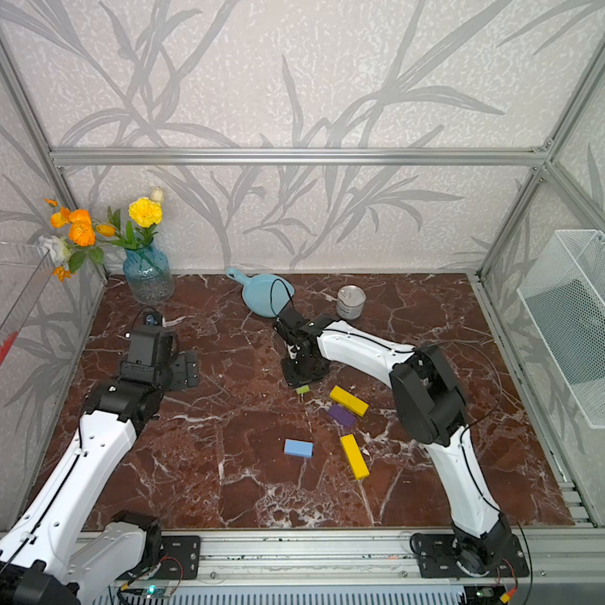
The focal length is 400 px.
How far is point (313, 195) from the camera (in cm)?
107.1
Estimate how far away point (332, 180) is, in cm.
104.2
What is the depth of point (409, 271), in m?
1.26
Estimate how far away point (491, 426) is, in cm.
92.6
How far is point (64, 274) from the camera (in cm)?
93.7
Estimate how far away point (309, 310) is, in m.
1.14
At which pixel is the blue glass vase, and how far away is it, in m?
(149, 273), 1.074 m
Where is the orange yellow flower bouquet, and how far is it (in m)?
(86, 239), 0.809 m
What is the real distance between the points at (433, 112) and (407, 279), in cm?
48.0
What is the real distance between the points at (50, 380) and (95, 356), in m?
0.12
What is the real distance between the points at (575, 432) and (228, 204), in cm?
100.7
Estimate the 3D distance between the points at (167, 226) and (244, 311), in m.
0.33
